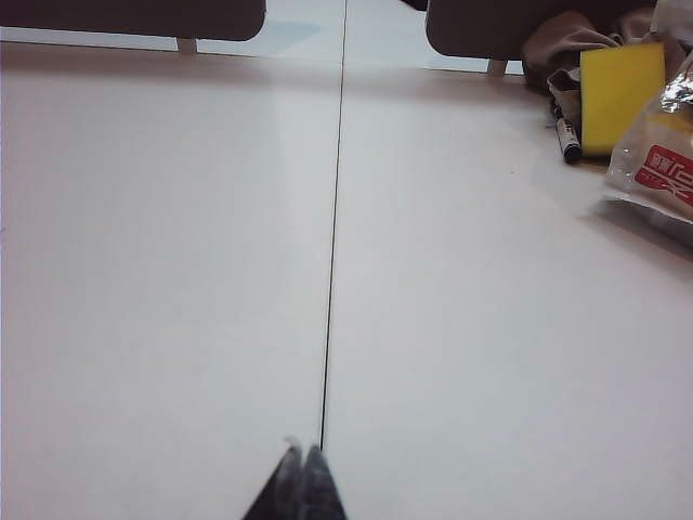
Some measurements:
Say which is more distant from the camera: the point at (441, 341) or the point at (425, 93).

the point at (425, 93)

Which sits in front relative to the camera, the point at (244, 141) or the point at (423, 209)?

the point at (423, 209)

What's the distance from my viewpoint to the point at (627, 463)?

22.1 cm

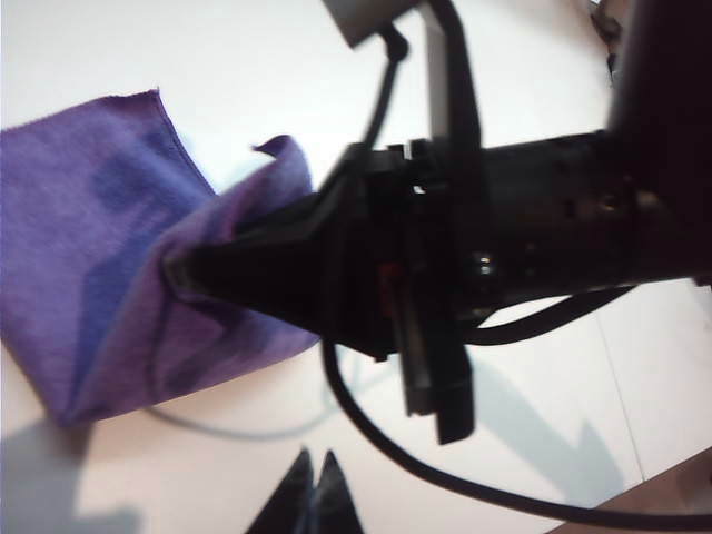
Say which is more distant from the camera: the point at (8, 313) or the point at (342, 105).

the point at (342, 105)

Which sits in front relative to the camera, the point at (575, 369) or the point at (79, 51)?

the point at (79, 51)

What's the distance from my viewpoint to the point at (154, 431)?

28.7 cm

